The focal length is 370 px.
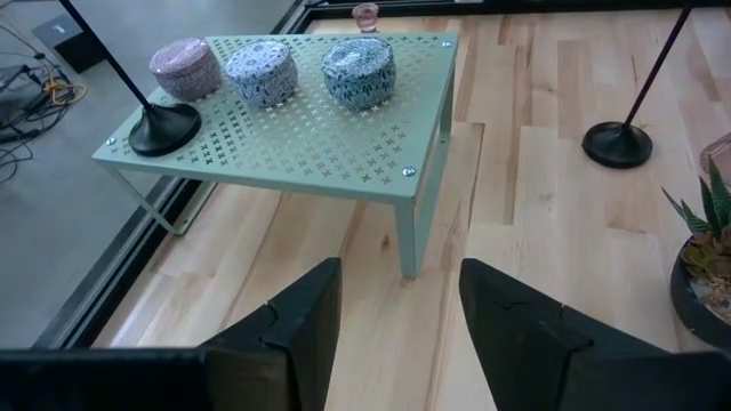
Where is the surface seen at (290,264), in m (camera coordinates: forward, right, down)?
(0.402, -0.085, 0.061)

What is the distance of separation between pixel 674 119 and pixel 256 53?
470mm

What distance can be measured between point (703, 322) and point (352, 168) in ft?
0.946

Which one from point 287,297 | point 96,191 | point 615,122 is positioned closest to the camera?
point 287,297

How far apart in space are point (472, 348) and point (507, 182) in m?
0.192

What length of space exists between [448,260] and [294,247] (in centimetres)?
16.9

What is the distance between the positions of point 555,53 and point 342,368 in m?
0.520

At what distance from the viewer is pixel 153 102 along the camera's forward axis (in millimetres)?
384

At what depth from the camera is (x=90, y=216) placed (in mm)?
1760

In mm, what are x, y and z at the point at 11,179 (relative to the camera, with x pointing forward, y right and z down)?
(2041, -1989, -156)

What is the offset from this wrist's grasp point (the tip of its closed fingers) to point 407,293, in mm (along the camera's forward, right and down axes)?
(250, 27, 65)

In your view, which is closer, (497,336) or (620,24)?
(497,336)

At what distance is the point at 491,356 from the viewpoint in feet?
0.279

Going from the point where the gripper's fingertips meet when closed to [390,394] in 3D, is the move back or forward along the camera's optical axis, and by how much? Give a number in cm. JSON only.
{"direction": "forward", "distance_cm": 20.0}

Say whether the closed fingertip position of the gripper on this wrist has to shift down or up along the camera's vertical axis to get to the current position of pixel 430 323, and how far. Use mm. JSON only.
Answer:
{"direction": "down", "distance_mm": 87}

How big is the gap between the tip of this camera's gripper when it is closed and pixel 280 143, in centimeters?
23.4

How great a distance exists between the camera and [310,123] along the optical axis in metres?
0.324

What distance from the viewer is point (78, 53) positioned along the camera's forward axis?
8.615 ft

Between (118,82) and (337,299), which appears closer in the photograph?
(337,299)

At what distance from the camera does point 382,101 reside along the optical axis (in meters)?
0.318

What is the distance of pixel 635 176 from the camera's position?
391mm

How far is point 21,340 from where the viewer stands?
1406 mm

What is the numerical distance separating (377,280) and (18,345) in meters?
1.747

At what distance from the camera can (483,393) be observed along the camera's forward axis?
298 millimetres

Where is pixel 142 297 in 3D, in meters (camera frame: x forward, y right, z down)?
(0.410, -0.253, 0.100)

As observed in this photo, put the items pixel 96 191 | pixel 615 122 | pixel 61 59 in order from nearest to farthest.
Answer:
pixel 615 122 < pixel 96 191 < pixel 61 59

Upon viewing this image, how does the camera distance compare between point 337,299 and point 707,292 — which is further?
point 707,292
